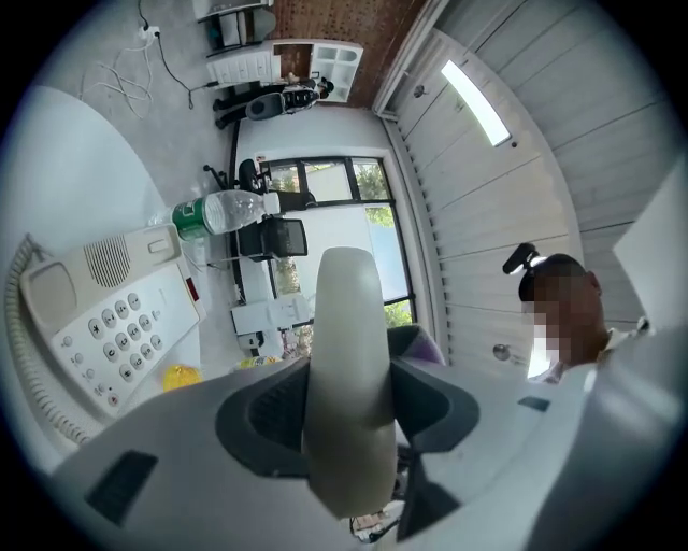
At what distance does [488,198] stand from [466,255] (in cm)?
79.8

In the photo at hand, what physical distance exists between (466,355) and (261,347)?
301.2cm

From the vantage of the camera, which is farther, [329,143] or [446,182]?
[329,143]

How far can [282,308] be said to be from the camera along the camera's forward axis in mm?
1698

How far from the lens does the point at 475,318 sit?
1882 millimetres

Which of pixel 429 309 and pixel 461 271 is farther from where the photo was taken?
pixel 429 309

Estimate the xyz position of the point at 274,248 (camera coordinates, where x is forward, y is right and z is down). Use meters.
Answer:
(1.663, -0.784, -0.315)

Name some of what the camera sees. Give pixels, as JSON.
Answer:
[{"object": "cream handset", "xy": [347, 322]}]

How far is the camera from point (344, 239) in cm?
253.0

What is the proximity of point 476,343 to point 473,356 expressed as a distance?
0.243 metres

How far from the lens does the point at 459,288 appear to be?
83.40 inches

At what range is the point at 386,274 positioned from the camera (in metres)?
2.692

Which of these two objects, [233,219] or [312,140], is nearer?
[233,219]

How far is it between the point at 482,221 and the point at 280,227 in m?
2.408

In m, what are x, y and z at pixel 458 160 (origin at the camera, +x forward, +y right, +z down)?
(1.594, 1.460, -1.519)

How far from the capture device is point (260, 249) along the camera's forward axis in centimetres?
163.6

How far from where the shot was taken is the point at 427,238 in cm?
239.1

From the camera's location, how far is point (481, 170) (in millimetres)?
1358
